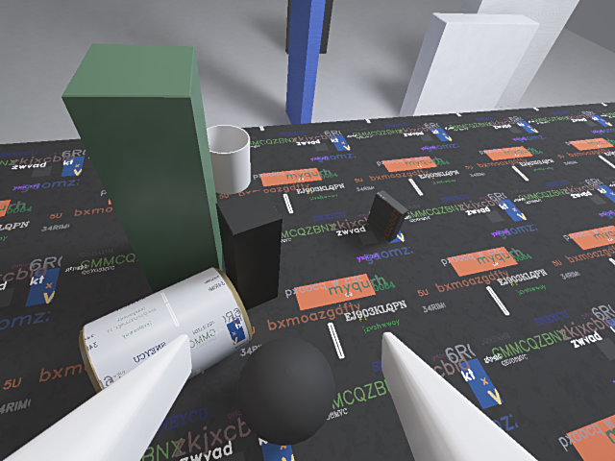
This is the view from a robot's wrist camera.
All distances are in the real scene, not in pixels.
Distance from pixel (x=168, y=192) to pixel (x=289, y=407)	17.2 centimetres
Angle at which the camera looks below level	48°
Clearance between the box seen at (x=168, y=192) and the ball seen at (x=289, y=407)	9.3 centimetres
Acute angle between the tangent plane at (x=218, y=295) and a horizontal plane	11°
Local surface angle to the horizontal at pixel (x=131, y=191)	90°
